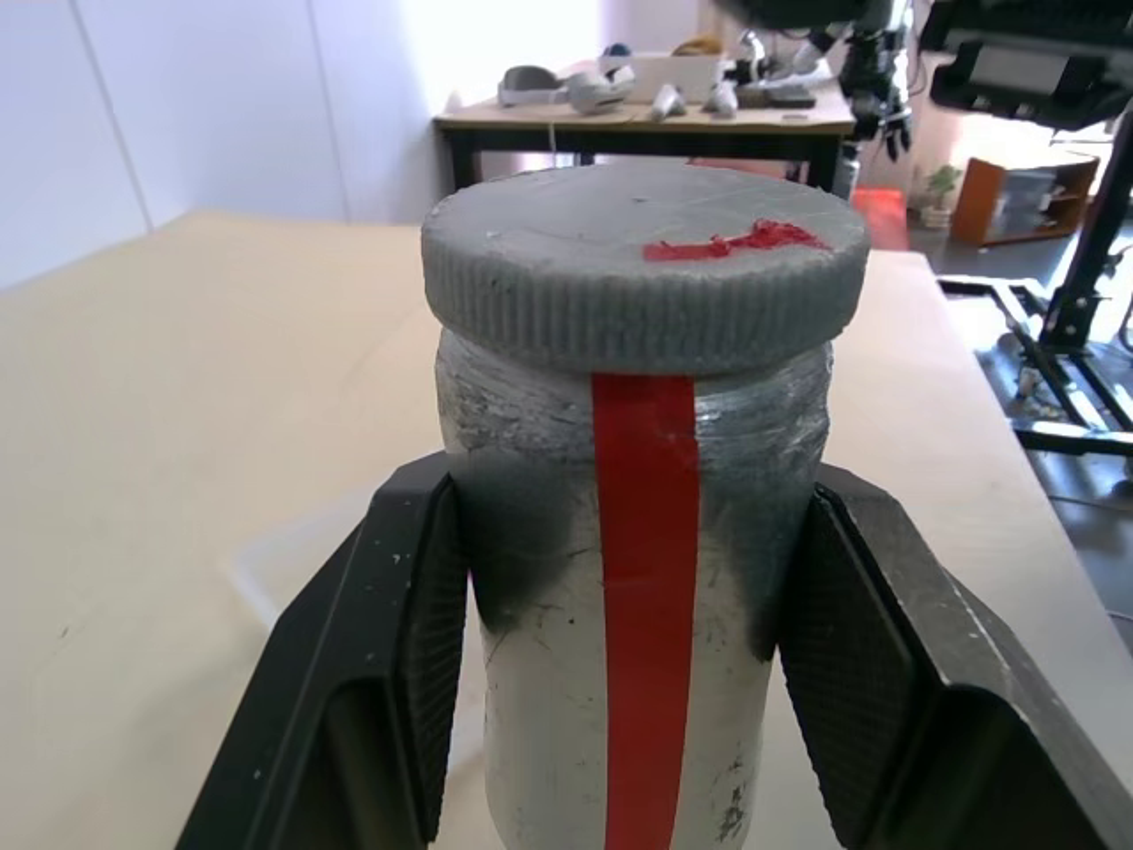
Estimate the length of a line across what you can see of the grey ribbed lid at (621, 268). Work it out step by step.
Physical span ≈ 4.3 cm
Edges: (423, 268), (863, 268)
Apparent span = 863 − 423 = 440 px
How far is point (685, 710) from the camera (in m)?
0.080
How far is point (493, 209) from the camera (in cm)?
7.6
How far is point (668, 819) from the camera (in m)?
0.088
